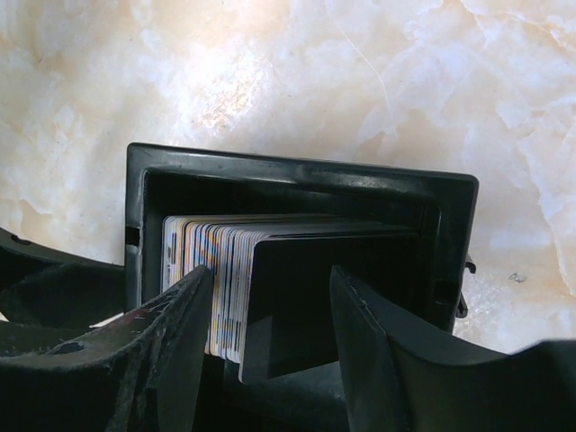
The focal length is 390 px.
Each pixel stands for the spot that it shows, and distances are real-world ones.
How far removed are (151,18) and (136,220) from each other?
0.137 m

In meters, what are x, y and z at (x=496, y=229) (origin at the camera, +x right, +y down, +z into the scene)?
(0.097, 0.006, 0.181)

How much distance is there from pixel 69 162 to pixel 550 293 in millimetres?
281

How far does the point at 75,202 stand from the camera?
25.3 cm

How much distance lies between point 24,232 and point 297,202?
0.215 meters

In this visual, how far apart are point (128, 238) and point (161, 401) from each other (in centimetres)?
8.4

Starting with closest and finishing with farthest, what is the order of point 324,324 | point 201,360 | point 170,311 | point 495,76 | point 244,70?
point 170,311
point 201,360
point 324,324
point 495,76
point 244,70

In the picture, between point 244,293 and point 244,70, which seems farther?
point 244,70

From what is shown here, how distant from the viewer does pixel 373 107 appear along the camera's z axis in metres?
0.190

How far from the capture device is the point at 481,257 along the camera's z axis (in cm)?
18.5

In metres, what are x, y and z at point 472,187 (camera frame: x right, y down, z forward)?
(0.056, -0.009, 0.118)

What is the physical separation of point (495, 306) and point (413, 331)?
127 mm

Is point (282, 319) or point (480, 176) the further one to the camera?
point (480, 176)

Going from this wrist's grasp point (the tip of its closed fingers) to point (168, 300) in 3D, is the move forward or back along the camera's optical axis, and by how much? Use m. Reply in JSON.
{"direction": "back", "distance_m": 0.045}

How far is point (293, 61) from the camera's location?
19.8 cm

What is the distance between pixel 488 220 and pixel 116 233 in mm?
213

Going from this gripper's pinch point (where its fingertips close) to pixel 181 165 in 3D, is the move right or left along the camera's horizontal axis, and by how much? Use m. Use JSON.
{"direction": "left", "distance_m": 0.032}

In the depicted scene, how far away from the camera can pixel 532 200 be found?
0.175 m

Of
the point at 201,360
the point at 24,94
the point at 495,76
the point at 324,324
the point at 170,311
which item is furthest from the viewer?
the point at 24,94

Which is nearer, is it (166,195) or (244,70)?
(166,195)

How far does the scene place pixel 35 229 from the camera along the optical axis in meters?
0.267

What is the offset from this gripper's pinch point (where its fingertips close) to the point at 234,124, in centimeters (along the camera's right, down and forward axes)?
(-2.4, -7.1, 6.4)

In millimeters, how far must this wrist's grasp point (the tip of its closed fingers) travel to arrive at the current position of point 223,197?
43

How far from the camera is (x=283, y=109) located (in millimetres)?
203

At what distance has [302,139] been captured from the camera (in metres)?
0.202

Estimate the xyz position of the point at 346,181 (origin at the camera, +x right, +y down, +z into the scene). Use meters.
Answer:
(0.018, -0.011, 0.124)

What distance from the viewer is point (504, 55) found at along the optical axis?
6.72 inches
